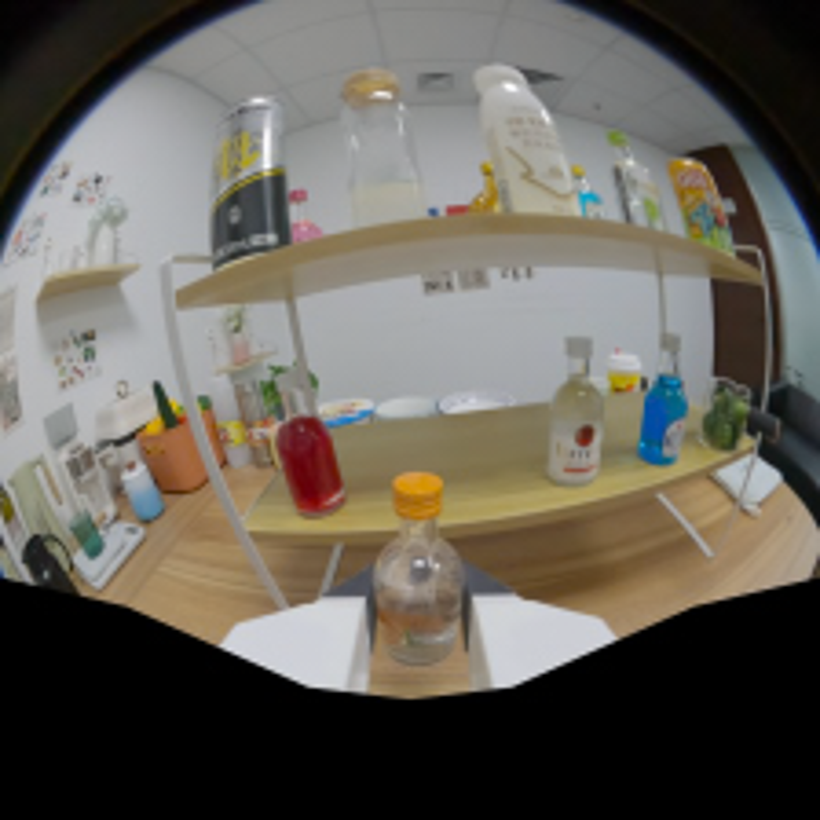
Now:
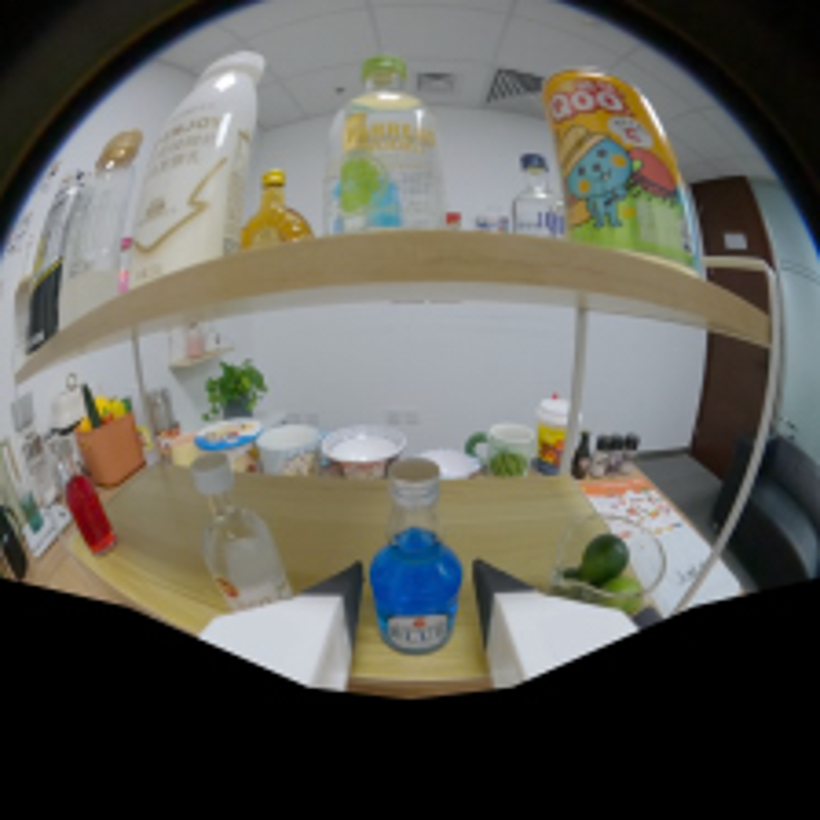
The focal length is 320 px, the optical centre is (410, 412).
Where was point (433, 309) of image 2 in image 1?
[464, 296]
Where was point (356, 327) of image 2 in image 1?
[392, 320]
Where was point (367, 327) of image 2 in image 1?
[403, 319]
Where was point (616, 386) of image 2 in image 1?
[638, 352]
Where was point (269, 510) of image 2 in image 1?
[495, 430]
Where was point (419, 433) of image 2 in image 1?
hidden
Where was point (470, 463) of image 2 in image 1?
hidden
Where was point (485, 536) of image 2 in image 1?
hidden
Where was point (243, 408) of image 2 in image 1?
hidden
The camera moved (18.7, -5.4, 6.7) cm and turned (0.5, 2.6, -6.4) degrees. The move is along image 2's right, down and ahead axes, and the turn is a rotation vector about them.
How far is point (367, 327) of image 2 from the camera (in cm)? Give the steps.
In image 1: (403, 319)
Lens distortion: small
Corrected for the turn = (403, 319) rotated by (-0.5, -2.6, 6.4) degrees = (399, 321)
Parallax in x = 399 − 367 = 32 px
Pixels from centre = 399 − 410 = -11 px
Depth = (focal length × move right − pixels from centre × move ahead) ÷ parallax = (320 × 18.7 − (-11) × 6.7) ÷ 32 = (5984 − (-73.7)) ÷ 32 = 6057.7 ÷ 32 = 189.3 cm
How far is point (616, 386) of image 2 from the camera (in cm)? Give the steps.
In image 1: (638, 352)
Lens distortion: too large to triangulate
Depth ≈ 191.8 cm
